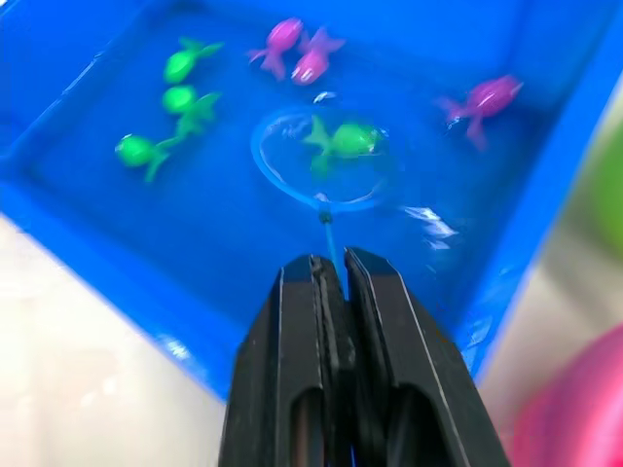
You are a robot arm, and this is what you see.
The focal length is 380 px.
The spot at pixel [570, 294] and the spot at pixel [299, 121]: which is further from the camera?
I think the spot at pixel [299, 121].

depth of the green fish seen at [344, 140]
I'd say 0.189 meters.

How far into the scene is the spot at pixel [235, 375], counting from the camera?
Maybe 0.060 meters.

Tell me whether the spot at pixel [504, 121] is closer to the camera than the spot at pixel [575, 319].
nope

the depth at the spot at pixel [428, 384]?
I'd estimate 0.056 meters.

